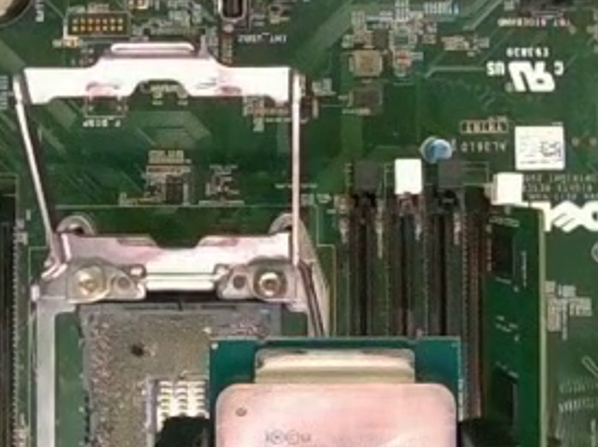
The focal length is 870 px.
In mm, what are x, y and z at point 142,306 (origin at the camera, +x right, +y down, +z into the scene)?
(-40, 21, 225)

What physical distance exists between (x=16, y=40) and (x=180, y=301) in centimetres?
8.1

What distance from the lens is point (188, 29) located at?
0.225m

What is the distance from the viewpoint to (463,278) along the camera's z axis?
0.226 m

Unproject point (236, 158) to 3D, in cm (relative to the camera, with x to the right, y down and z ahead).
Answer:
(-1.6, -1.7, 22.8)

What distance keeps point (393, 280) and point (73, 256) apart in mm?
83

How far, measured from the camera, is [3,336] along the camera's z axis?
22.7cm

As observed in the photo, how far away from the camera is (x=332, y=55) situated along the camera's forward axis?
0.226 m

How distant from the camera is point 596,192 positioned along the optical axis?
230mm

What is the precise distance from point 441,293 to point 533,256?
0.034 metres

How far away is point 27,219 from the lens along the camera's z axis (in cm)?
22.8

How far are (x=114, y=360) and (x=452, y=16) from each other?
12.6 cm

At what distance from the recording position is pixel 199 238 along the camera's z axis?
228 mm

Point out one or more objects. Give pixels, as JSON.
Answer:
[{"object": "cover", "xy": [164, 79]}]

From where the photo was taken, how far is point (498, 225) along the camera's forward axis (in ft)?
0.705
